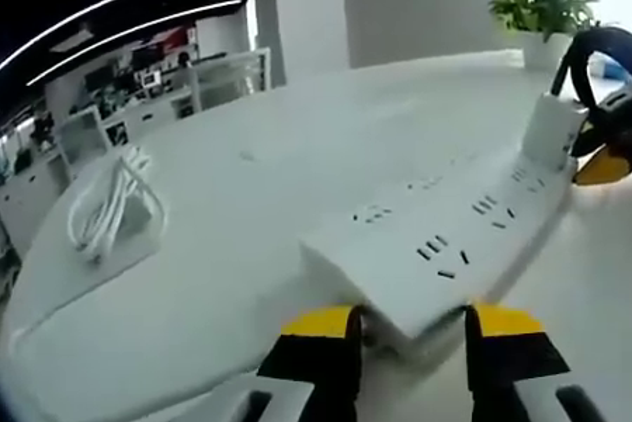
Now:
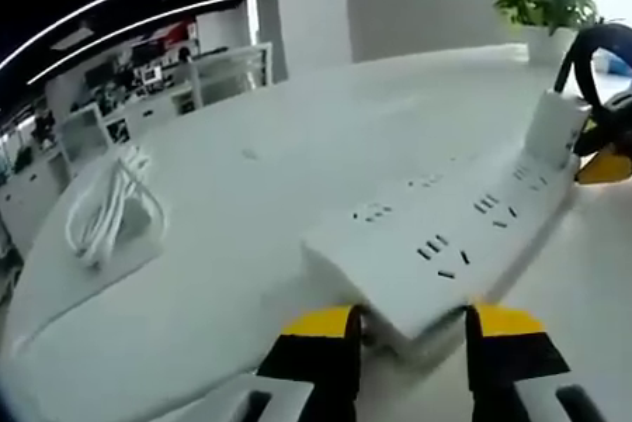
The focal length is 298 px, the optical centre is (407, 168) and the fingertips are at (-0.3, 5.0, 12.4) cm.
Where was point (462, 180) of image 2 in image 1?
[461, 182]
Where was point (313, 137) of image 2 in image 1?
[310, 138]
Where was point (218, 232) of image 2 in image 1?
[216, 228]
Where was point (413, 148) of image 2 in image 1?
[407, 148]
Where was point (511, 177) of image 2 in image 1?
[510, 179]
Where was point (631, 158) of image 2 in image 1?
[628, 159]
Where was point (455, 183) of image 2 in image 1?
[454, 185]
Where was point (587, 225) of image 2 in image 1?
[586, 227]
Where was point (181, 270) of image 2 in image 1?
[180, 264]
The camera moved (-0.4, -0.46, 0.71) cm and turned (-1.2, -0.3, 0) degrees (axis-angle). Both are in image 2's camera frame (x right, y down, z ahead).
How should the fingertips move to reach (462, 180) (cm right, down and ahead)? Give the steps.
In image 1: (461, 182)
Lens distortion: small
Without the rotation = (461, 182) rotated by (1.2, 0.3, 0) degrees = (463, 176)
Disparity in y = 176 − 180 = -4 px, too small to triangulate
Depth by eye ≈ 16.5 cm
Right of the camera = (x − centre x) × depth ÷ focal length = (462 − 407) × 16.5 ÷ 298 = 3.0 cm
Down from the camera = (y − centre y) × depth ÷ focal length = (180 − 168) × 16.5 ÷ 298 = 0.7 cm
Offset = (right, down, depth) − fingertips = (3.0, 0.7, 16.5) − (-0.3, 5.0, 12.4) = (3.3, -4.3, 4.1) cm
Between the fingers? no
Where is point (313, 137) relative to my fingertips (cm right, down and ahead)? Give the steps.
In image 1: (310, 138)
Lens distortion: small
Without the rotation = (310, 138) rotated by (1.2, 0.3, 0) degrees = (311, 132)
Disparity in y = 132 − 137 = -5 px, too small to triangulate
Depth by eye ≈ 33.4 cm
Right of the camera ≈ -10.9 cm
Down from the camera ≈ -3.6 cm
Offset = (right, down, depth) − fingertips = (-10.9, -3.6, 33.4) − (-0.3, 5.0, 12.4) = (-10.6, -8.6, 21.0) cm
Between the fingers? no
